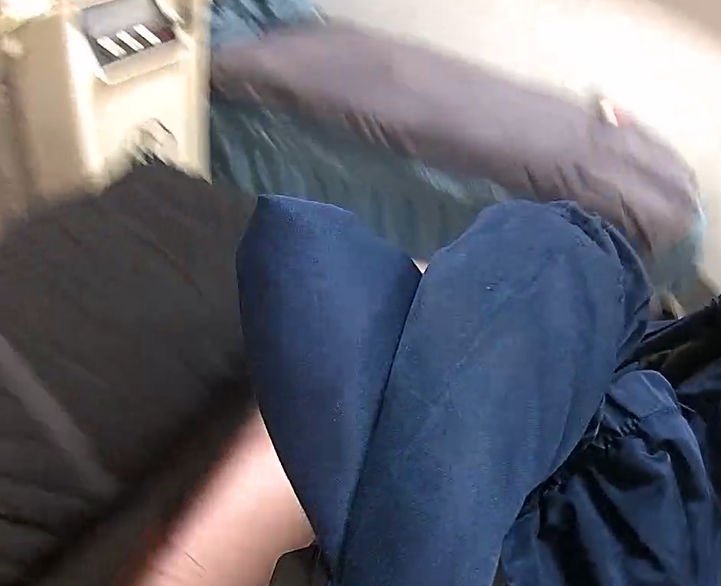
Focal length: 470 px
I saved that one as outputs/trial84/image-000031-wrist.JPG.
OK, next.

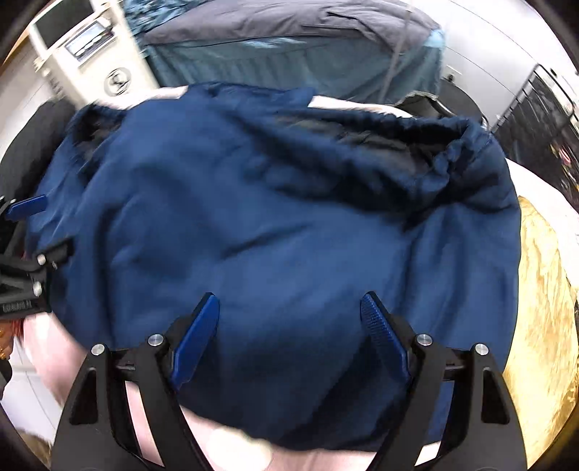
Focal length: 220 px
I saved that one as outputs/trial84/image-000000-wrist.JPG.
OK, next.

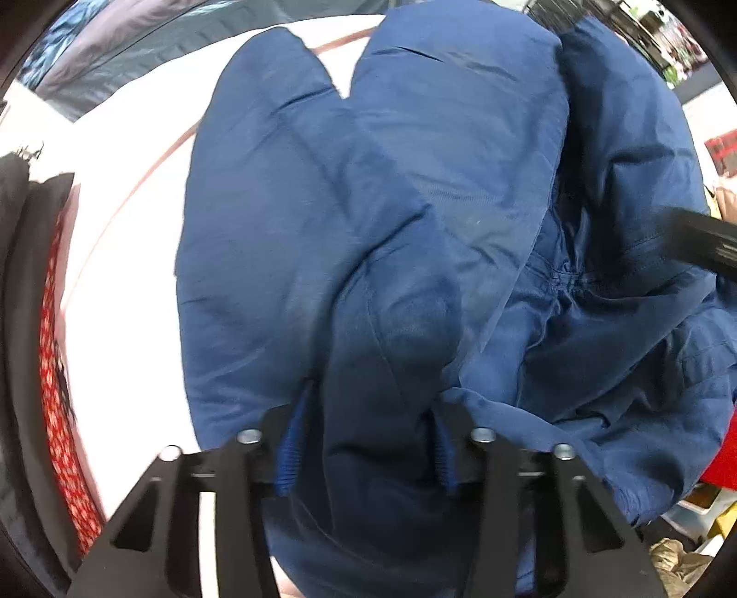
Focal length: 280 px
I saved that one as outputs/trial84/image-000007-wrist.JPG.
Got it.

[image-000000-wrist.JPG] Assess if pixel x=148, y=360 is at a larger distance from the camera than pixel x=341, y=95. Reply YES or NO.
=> NO
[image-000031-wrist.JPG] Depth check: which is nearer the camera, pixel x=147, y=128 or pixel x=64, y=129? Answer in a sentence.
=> Between pixel x=147, y=128 and pixel x=64, y=129, the one more in the foreground is pixel x=64, y=129.
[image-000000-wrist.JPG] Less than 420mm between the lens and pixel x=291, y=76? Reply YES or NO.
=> NO
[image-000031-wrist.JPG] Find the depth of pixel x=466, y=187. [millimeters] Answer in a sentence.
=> Pixel x=466, y=187 lies at roughly 1065mm from the camera.
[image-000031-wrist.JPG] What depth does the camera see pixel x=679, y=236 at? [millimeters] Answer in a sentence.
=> The range from the camera to pixel x=679, y=236 is 879mm.
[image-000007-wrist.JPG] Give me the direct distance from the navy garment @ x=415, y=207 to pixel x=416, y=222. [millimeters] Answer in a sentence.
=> The 3D distance between the navy garment @ x=415, y=207 and pixel x=416, y=222 comes to 8mm.
